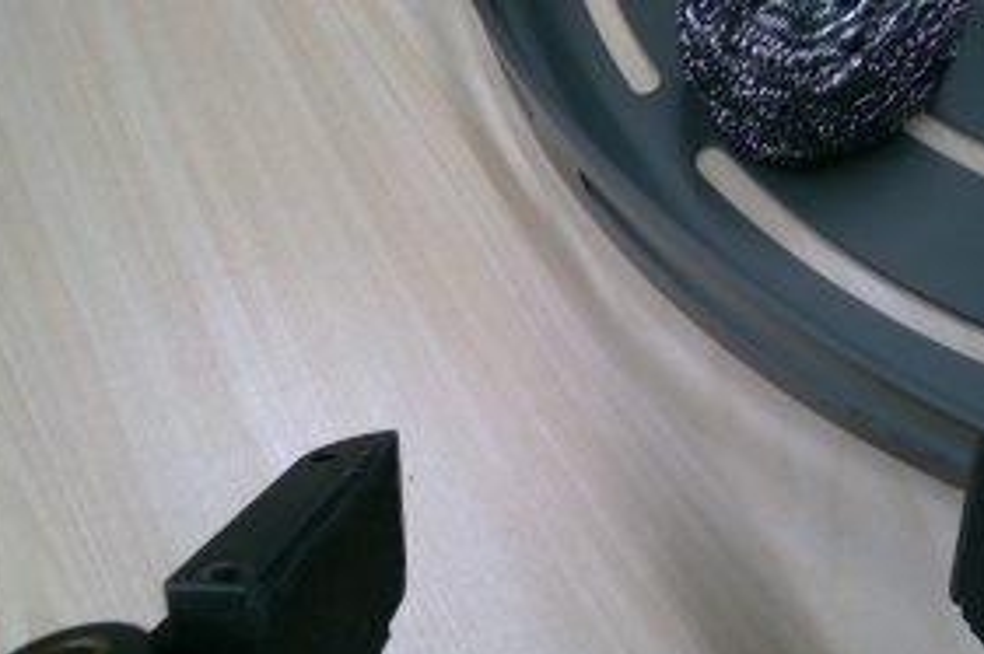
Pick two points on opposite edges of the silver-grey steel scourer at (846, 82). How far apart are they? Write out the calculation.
Physical span ≈ 5.3 cm
Edge pixels: (688, 82), (940, 82)
Span in pixels = 940 - 688 = 252 px
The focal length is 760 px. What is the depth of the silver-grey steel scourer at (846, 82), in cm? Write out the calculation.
Distance = focal length * physical span / span in pixels = 760 * 5.3 / 252 = 16.0 cm
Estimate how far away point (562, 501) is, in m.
0.171
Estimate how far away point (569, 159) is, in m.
0.176
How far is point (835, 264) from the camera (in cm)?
17.4
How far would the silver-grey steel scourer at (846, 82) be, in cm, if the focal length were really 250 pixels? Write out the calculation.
Distance = focal length * physical span / span in pixels = 250 * 5.3 / 252 = 5.3 cm
